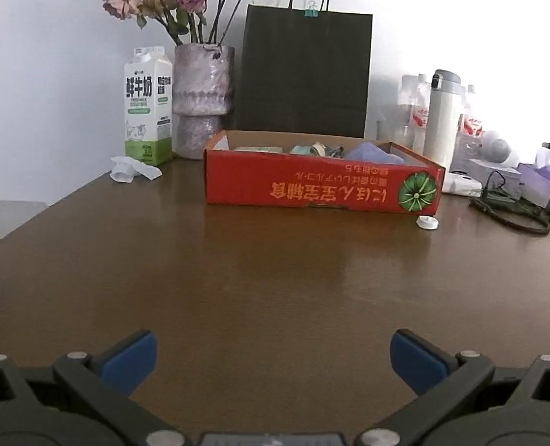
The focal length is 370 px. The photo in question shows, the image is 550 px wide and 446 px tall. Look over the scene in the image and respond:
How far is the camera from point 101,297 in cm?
26.9

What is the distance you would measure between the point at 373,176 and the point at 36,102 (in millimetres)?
892

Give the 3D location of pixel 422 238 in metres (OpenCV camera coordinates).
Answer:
(0.177, 0.017, 0.417)

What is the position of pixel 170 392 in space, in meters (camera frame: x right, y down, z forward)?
(-0.060, 0.096, 0.188)

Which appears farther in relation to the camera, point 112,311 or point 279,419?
point 112,311

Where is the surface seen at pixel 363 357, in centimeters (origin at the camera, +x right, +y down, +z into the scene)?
(5.8, 8.8, 22.5)

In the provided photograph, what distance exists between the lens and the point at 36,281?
27.7 cm

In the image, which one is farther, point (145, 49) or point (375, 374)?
point (145, 49)

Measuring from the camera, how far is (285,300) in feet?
0.931

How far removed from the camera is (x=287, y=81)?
68.0 centimetres

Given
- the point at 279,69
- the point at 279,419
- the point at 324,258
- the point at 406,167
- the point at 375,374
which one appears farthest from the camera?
the point at 279,69

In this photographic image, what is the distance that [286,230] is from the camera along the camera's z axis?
1.354ft

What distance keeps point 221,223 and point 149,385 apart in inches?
9.89

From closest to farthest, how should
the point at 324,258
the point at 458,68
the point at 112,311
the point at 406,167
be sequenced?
the point at 112,311 < the point at 324,258 < the point at 406,167 < the point at 458,68

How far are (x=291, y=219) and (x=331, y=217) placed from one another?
56 millimetres

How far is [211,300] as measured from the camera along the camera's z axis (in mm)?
278

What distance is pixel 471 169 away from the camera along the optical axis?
664 mm

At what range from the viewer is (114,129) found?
83.7 centimetres

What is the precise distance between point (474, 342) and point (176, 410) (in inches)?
8.46

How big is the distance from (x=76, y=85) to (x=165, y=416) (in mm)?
897

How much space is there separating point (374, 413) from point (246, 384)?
7.6 cm

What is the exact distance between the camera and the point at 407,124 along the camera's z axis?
0.764m

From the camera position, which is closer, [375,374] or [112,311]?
[375,374]
